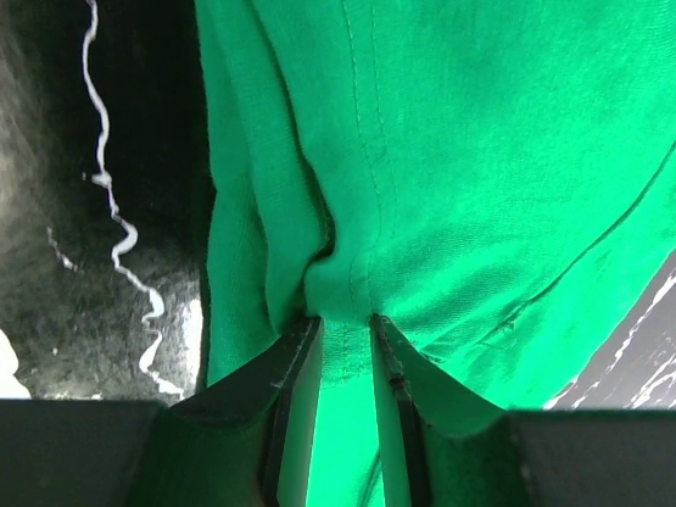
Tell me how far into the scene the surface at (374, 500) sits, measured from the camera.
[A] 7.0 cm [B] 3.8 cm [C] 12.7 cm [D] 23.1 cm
D
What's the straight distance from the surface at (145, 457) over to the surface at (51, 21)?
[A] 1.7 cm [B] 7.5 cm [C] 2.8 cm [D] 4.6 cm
B
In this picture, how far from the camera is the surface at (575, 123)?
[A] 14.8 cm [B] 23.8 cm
A
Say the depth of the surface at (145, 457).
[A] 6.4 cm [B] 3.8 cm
B
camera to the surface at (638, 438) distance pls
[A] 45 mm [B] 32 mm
B
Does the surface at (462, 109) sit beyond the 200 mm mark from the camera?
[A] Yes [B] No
B
